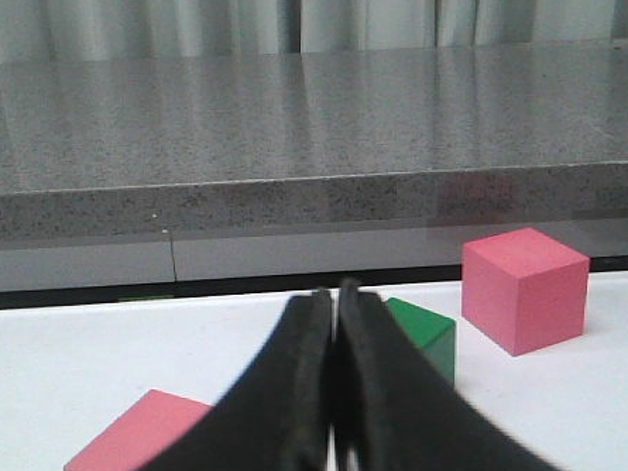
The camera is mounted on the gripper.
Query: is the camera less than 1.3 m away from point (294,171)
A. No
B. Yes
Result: B. Yes
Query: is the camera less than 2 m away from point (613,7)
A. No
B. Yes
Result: B. Yes
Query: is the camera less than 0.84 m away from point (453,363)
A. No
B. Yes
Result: B. Yes
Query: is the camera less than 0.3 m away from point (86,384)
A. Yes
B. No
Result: B. No
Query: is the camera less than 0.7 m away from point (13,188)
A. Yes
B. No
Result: A. Yes
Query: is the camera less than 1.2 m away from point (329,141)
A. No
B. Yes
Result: B. Yes
